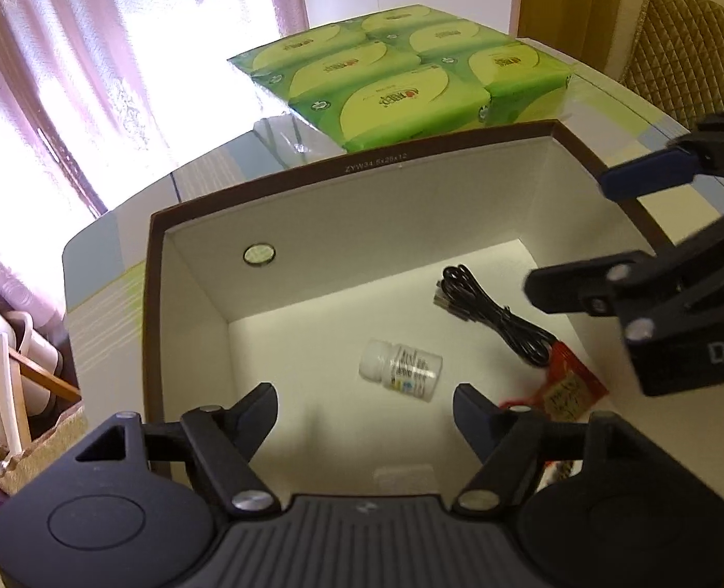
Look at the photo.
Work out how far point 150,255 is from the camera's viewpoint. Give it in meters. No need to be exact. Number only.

0.17

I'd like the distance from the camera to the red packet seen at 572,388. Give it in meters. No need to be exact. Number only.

0.20

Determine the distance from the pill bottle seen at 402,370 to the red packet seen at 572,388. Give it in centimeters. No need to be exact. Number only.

10

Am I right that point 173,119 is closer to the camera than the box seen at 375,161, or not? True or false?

false

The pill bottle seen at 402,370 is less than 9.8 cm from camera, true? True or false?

false

